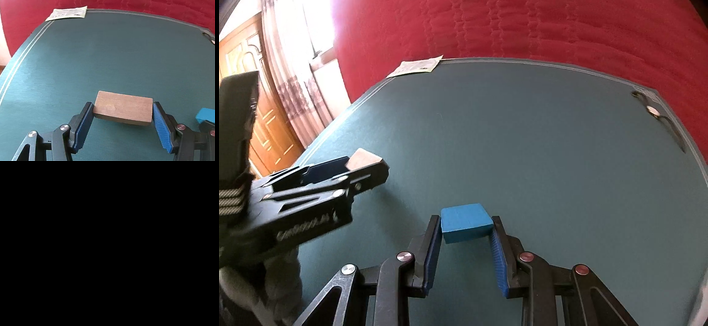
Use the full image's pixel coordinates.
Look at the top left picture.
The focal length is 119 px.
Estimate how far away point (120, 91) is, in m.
0.17
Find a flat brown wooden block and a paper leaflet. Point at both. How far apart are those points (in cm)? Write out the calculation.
Flat brown wooden block: at (123, 110), depth ≈ 11.1 cm
Paper leaflet: at (67, 13), depth ≈ 35.0 cm
Difference across the image ≈ 32.0 cm
Depth difference = 35.0 - 11.1 = 23.9 cm
Distance = sqrt(difference across the image^2 + depth difference^2) = sqrt(32.0^2 + 23.9^2) = 39.9 cm
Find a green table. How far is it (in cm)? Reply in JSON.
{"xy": [123, 53], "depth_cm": 23.3}
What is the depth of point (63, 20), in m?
0.32
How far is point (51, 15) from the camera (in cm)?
34.6
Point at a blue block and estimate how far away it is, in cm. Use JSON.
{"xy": [210, 115], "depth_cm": 11.6}
